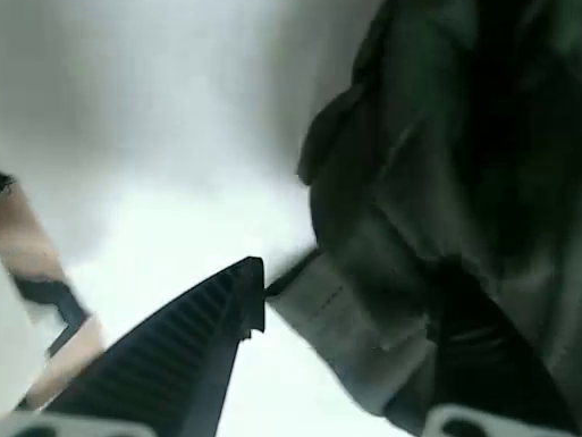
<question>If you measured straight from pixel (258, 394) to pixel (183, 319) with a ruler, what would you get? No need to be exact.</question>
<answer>81 mm.</answer>
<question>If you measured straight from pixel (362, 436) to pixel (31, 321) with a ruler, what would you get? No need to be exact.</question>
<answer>113 mm.</answer>
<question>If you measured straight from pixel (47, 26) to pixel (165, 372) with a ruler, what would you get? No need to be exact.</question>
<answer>92 mm.</answer>
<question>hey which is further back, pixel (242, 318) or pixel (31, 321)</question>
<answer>Pixel (31, 321).</answer>
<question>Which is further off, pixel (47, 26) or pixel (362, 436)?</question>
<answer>Pixel (362, 436).</answer>
